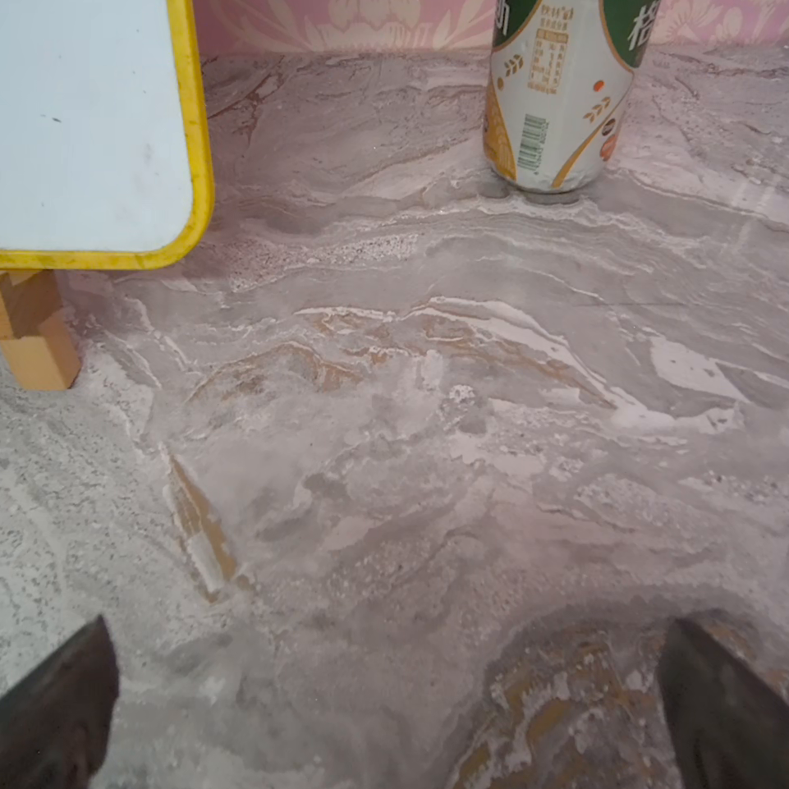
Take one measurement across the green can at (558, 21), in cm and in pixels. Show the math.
Real size: about 6.1 cm
Edge pixels: (494, 13), (650, 33)
Size in pixels = sqrt((650 - 494)^2 + (33 - 13)^2) = 157 px
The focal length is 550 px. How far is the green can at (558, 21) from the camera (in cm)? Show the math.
Depth = focal length * real size / size in pixels = 550 * 6.1 / 157 = 21.4 cm
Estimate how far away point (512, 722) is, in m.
0.149
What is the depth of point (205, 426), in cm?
20.6
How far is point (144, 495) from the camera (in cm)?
19.0
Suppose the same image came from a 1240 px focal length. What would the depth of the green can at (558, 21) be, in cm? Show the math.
Depth = focal length * real size / size in pixels = 1240 * 6.1 / 157 = 48.2 cm
